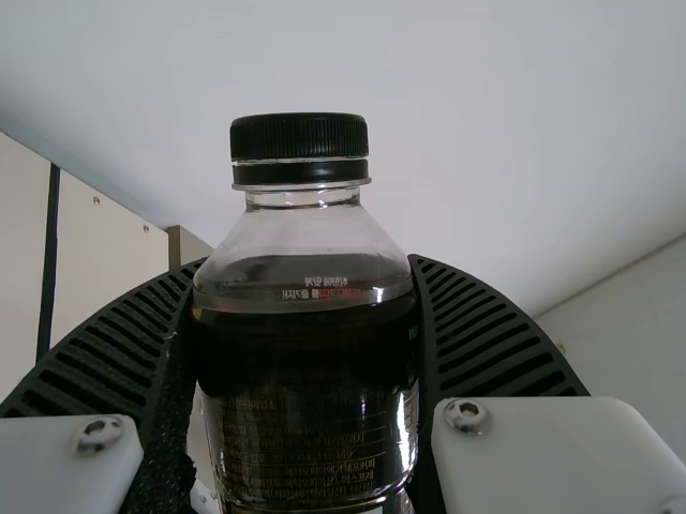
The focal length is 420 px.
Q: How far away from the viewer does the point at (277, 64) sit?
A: 527 millimeters
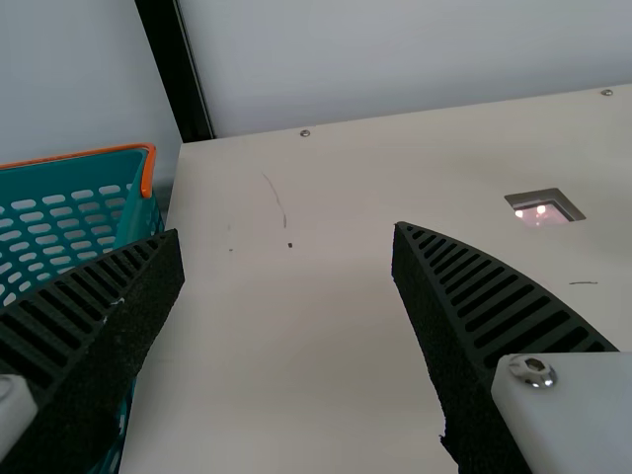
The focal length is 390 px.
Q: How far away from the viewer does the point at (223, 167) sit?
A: 480 millimeters
